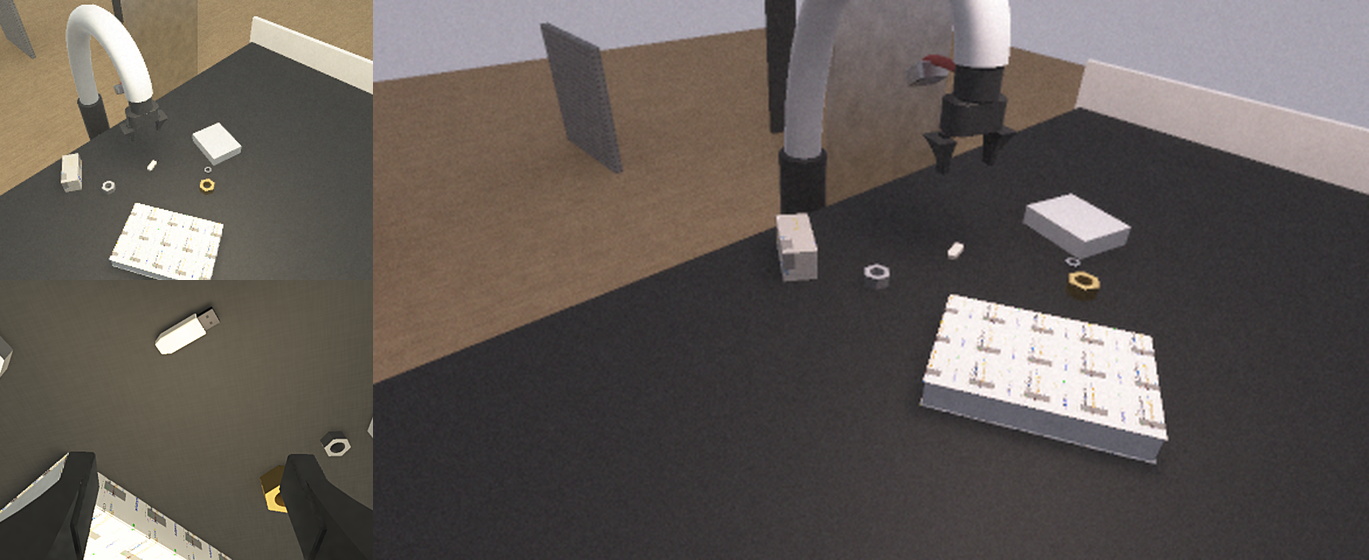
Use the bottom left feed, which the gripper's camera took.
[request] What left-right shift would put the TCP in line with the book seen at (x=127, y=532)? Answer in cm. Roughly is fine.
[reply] left 4 cm
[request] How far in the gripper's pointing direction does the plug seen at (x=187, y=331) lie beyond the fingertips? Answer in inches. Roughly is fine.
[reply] 5 in
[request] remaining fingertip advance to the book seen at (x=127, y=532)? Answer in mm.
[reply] 104 mm
